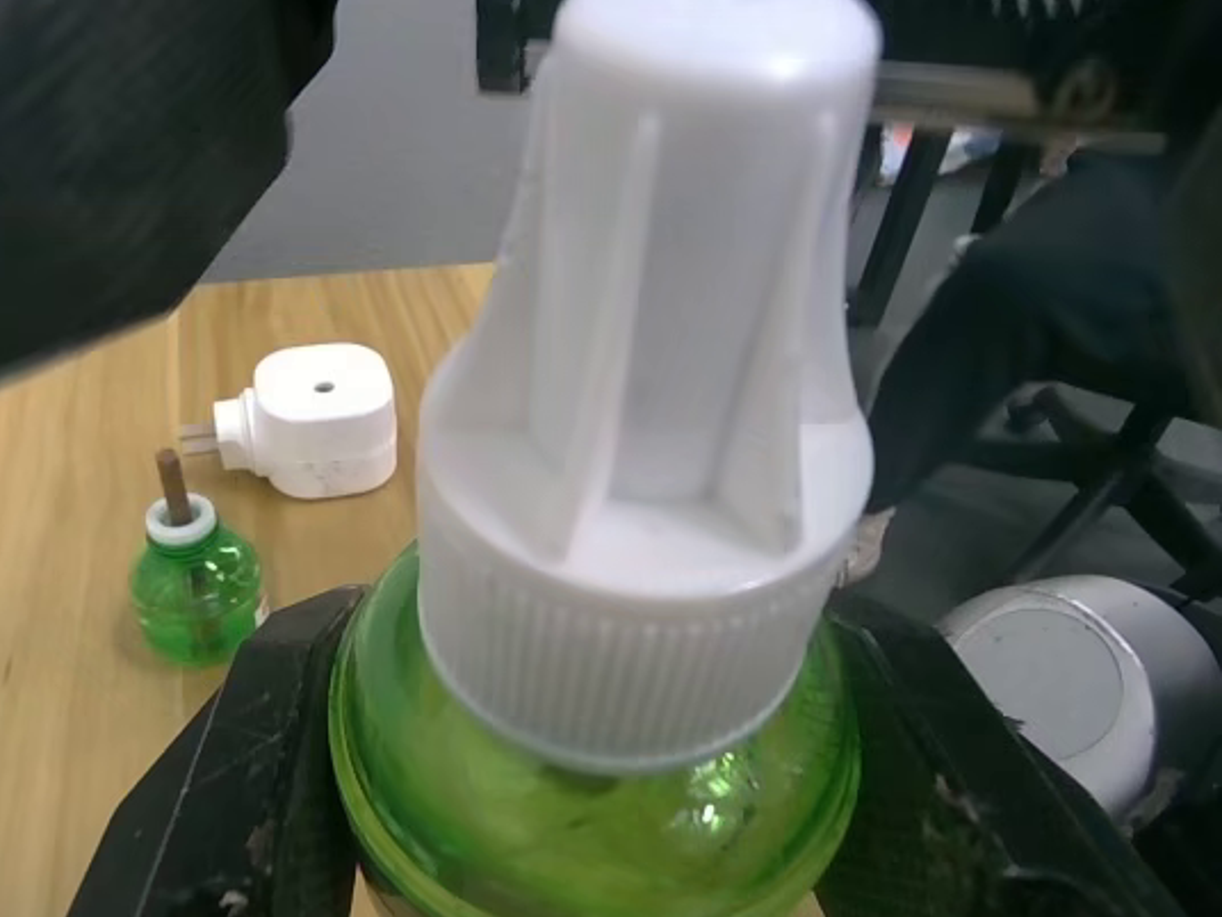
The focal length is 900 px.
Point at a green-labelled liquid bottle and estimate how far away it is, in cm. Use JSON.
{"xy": [596, 733], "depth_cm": 5.6}
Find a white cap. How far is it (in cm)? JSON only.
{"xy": [646, 452], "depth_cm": 5.3}
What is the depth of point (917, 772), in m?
0.064
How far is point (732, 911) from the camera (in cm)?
6.7
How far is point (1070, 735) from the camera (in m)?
0.290
